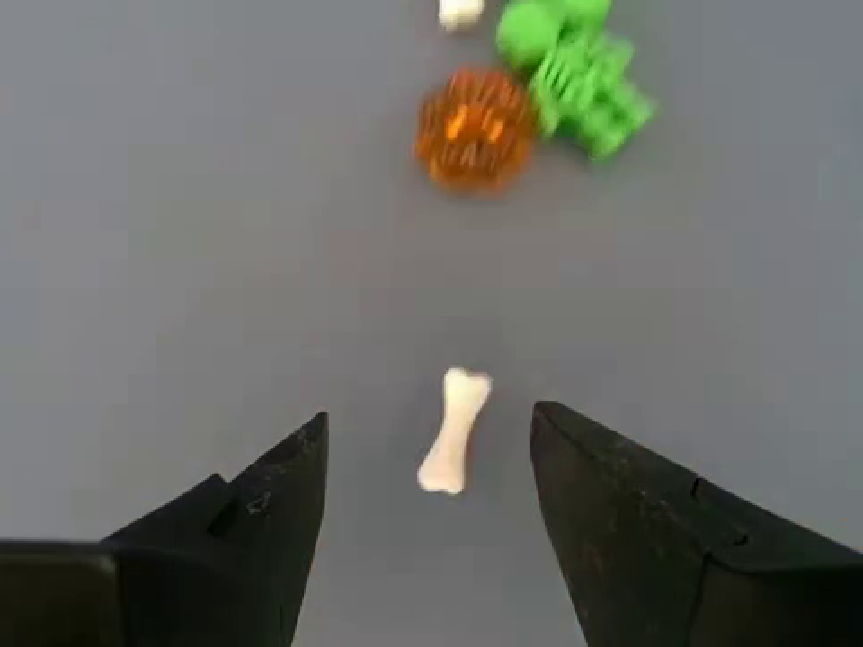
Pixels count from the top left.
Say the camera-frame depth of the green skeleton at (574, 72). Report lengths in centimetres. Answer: 11.4 centimetres
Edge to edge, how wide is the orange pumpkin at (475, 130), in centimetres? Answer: 2.3 centimetres
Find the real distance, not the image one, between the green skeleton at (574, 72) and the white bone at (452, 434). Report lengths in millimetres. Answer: 76 millimetres
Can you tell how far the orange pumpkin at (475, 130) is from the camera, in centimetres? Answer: 11.8 centimetres
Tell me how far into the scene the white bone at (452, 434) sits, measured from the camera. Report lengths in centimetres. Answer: 11.9 centimetres
